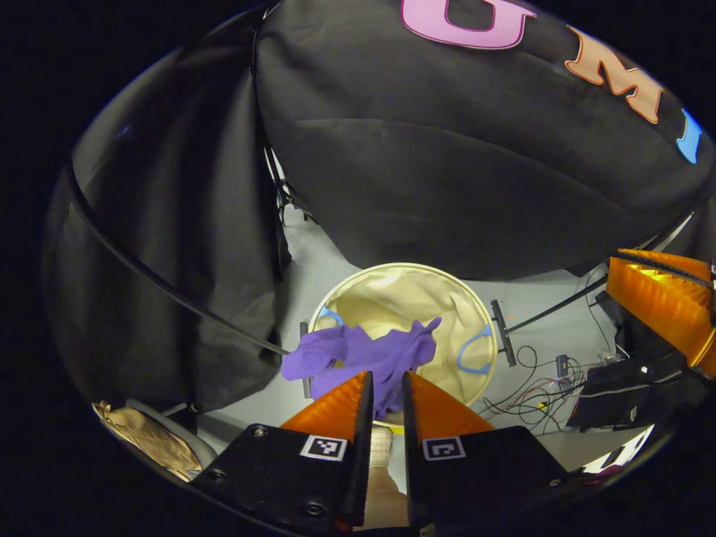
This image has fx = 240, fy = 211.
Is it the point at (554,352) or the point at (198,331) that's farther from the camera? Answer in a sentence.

Of the point at (554,352) and the point at (198,331), the camera is farther from the point at (554,352).

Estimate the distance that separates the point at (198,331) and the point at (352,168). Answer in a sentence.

Measured point to point, the point at (198,331) and the point at (352,168) are 0.588 metres apart.

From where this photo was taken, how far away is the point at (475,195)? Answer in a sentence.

The camera sees the point at (475,195) at a depth of 0.498 metres.

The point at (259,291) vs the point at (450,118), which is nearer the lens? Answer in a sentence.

Looking at the point at (259,291) and the point at (450,118), the camera sits closer to the point at (450,118).

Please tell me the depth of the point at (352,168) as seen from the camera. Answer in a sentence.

The scene depth at the point at (352,168) is 0.522 metres.

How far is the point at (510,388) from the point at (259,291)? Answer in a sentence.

From the point at (510,388) to the point at (259,291) it is 1.048 metres.

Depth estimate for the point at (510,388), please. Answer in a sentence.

In this image, the depth of the point at (510,388) is roughly 0.740 metres.

